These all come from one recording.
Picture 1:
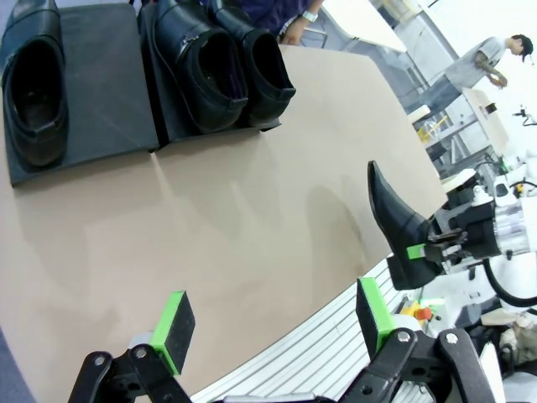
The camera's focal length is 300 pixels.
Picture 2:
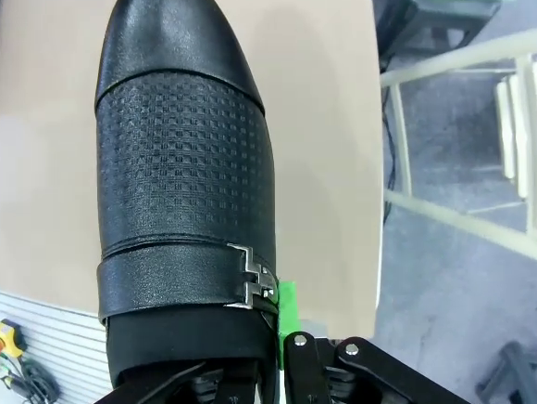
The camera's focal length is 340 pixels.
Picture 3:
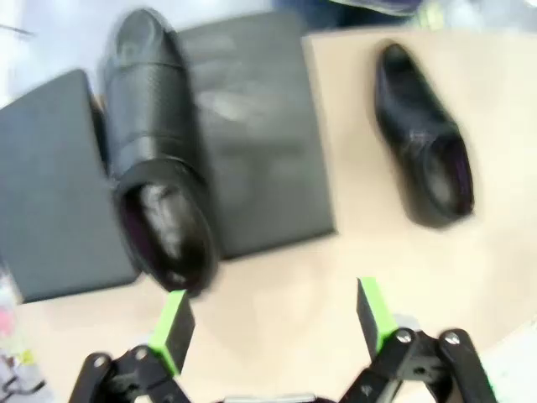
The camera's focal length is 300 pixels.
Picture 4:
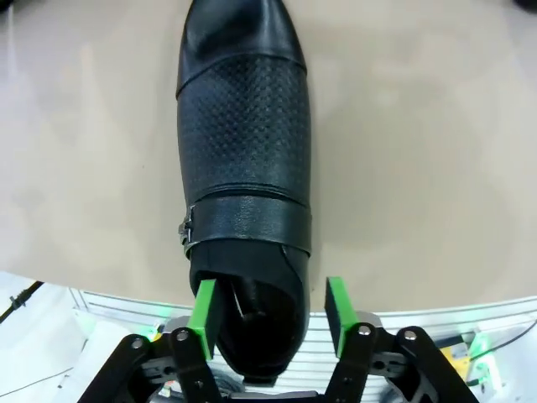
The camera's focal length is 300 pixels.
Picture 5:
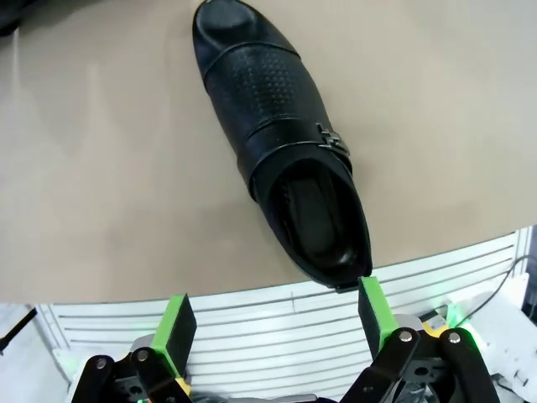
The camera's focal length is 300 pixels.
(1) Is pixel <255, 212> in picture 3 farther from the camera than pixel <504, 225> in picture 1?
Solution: No.
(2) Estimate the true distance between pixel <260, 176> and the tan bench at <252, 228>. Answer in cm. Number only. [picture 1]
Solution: 10.1
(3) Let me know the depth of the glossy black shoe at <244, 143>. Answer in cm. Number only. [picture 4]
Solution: 15.3
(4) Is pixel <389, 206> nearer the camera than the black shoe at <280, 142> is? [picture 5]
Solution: No.
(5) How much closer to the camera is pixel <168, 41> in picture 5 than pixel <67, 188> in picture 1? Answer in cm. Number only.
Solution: 11.2
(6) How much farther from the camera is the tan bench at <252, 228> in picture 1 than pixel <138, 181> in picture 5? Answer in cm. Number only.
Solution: 22.0
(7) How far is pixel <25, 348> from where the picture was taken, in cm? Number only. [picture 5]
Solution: 54.7
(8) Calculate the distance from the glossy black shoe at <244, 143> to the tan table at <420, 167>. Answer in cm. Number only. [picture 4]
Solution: 13.3
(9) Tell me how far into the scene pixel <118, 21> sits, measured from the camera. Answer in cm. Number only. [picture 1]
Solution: 35.9
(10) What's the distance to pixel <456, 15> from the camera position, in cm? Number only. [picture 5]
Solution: 25.0
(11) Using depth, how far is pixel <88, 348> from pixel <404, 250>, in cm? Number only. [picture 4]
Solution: 59.8
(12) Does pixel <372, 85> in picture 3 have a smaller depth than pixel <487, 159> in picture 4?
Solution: No.
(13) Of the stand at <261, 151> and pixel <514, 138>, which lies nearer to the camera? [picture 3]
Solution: stand at <261, 151>
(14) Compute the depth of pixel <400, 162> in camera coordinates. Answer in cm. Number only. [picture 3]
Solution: 34.8
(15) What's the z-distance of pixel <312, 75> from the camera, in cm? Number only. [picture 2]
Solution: 27.7
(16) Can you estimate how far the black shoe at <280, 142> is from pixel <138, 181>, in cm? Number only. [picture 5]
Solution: 16.4
